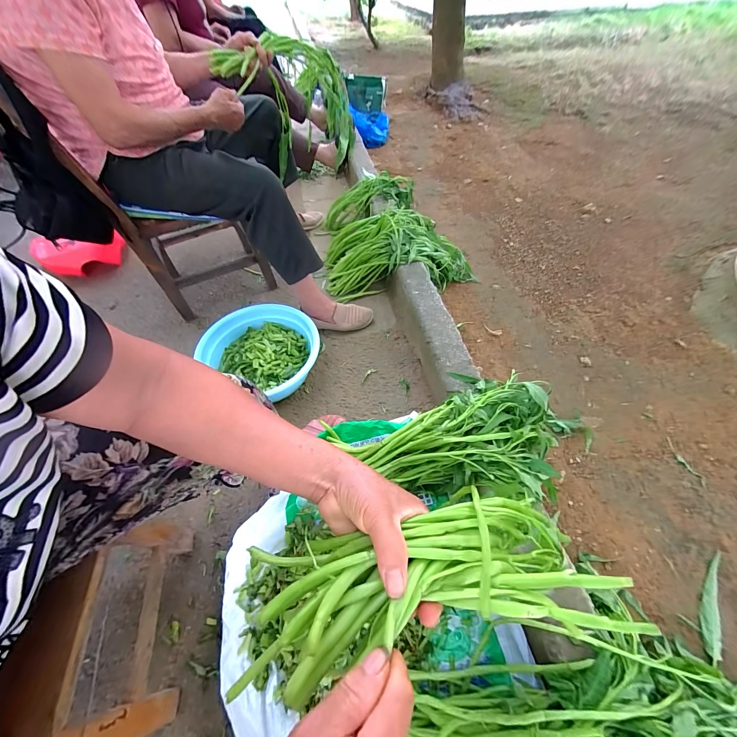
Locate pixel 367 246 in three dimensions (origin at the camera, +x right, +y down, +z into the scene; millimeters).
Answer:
(-4, -402, 1033)

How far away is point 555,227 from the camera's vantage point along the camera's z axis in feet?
4.18

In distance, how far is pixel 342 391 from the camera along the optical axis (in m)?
0.85

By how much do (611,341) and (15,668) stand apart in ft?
4.19

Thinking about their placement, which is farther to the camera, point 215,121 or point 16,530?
point 215,121

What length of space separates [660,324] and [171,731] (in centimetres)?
145.4

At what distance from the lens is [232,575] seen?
1.923ft

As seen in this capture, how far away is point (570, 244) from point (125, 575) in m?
1.65

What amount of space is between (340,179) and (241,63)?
91.1cm

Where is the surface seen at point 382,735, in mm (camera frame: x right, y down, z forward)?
(8, 193, 165)

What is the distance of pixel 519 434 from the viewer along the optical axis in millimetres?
579

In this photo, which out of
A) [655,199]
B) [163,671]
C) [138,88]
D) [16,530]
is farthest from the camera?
[655,199]

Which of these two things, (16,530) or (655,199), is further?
(655,199)

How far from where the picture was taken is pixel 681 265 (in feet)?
3.59

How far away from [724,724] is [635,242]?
53.67 inches

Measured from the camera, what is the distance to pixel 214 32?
53.25 inches

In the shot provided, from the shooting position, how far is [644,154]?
1.69 m

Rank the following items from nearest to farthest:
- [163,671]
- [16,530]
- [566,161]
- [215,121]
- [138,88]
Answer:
[16,530] → [163,671] → [138,88] → [215,121] → [566,161]

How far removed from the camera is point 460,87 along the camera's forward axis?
2073 mm

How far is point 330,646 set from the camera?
0.22m

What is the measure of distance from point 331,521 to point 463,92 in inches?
105.72

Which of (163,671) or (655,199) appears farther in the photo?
(655,199)

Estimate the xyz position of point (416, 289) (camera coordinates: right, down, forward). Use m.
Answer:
(0.138, -0.227, 0.897)
